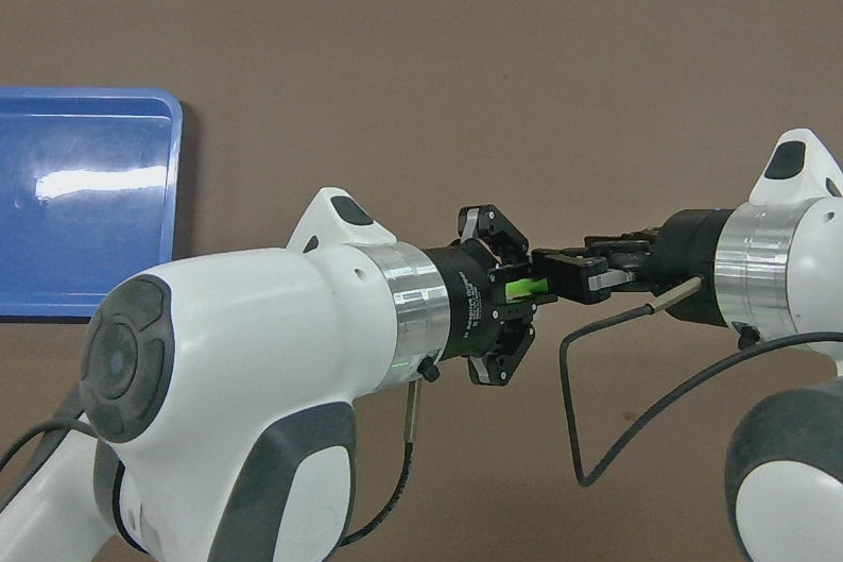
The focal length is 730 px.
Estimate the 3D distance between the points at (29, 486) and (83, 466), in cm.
3.4
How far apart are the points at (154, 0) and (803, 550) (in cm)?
92.8
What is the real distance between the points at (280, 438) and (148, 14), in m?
0.750
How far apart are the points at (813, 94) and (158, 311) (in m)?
0.821
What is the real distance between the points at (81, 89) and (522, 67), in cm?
53.7
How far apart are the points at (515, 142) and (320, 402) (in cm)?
57.0
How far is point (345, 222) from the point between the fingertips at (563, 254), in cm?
21.2
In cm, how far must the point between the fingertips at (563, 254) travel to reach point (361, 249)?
22.2
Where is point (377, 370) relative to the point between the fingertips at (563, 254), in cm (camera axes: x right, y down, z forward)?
-11.7, 5.1, -20.1
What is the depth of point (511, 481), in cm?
84.1
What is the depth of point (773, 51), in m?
0.922
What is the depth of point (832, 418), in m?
0.303
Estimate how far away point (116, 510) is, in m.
0.377
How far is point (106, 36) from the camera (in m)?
0.903
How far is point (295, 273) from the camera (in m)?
0.359
